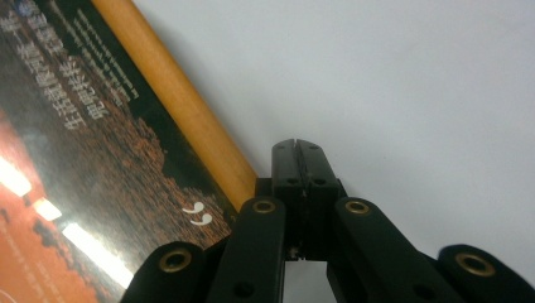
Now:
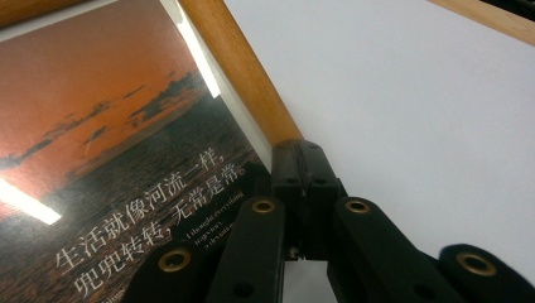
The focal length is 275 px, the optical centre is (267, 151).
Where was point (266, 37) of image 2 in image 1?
out of view
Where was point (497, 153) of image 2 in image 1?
[451, 71]
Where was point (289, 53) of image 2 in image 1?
out of view
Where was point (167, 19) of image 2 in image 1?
out of view
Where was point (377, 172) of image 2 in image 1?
[332, 85]
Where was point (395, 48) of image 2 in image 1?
out of view
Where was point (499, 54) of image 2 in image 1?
out of view
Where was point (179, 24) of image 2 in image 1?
out of view
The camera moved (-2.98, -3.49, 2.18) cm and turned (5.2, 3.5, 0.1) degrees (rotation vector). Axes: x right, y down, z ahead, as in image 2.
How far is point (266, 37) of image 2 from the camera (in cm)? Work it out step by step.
In image 1: out of view, so can't triangulate
Estimated depth ≈ 19.9 cm
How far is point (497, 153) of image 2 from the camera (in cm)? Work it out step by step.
In image 1: (451, 71)
Lens distortion: small
Corrected for the turn = (451, 71) rotated by (-5.2, -3.5, -0.1) degrees = (424, 100)
Disparity in x = 424 − 497 = -73 px
Pixels from centre = 424 − 267 = 157 px
Depth = (focal length × move right − pixels from centre × move ahead) / disparity = (275 × (-2.98) − 157 × 2.18) / (-73) = (-819.5 − 342.26) / (-73) = -1161.76 / (-73) = 15.9 cm
